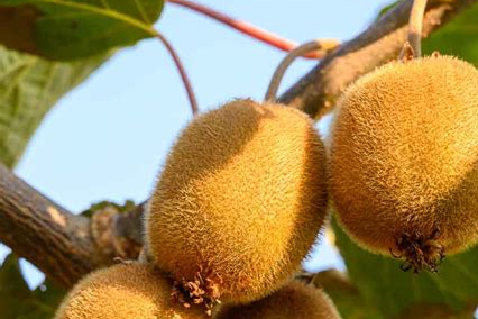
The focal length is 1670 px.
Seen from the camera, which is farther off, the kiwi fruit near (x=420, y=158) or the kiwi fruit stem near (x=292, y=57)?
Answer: kiwi fruit stem
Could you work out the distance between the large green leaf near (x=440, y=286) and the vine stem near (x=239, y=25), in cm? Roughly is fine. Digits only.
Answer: 13
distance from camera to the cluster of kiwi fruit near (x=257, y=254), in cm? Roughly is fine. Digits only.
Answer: 46
